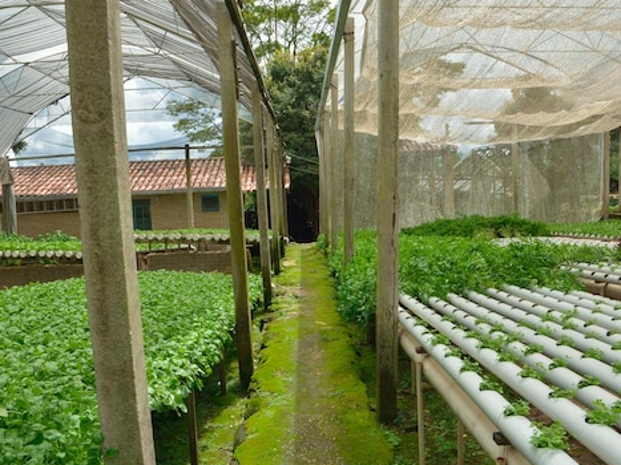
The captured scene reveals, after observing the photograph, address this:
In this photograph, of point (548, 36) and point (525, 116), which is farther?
point (525, 116)

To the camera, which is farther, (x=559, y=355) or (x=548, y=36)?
(x=548, y=36)

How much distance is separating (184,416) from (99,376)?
3027 mm

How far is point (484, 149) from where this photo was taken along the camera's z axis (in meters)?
19.0

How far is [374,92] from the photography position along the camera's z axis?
10816mm

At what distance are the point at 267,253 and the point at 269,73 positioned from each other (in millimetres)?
18199

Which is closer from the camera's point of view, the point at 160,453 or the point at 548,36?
the point at 160,453

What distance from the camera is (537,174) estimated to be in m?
18.2

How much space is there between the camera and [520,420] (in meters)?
2.28

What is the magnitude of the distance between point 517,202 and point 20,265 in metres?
15.9

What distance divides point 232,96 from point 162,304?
7.58 ft

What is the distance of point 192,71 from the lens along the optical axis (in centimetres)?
1672

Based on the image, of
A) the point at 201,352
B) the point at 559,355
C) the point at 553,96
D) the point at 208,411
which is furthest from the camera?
the point at 553,96

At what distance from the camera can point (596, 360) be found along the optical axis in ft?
9.55

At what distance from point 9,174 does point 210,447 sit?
62.9 ft

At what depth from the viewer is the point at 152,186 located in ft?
70.3

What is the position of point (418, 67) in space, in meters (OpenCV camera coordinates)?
(2.03, -3.11, 9.41)

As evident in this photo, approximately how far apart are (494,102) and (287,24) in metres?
19.1

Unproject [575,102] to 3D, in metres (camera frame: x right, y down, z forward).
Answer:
(5.92, -2.90, 11.18)

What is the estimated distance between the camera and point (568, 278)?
18.7 ft

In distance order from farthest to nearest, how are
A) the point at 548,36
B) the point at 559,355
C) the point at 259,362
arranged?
the point at 548,36 > the point at 259,362 > the point at 559,355

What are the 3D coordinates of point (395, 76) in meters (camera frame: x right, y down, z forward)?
(0.70, -1.28, 4.09)

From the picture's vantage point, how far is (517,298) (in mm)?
4980
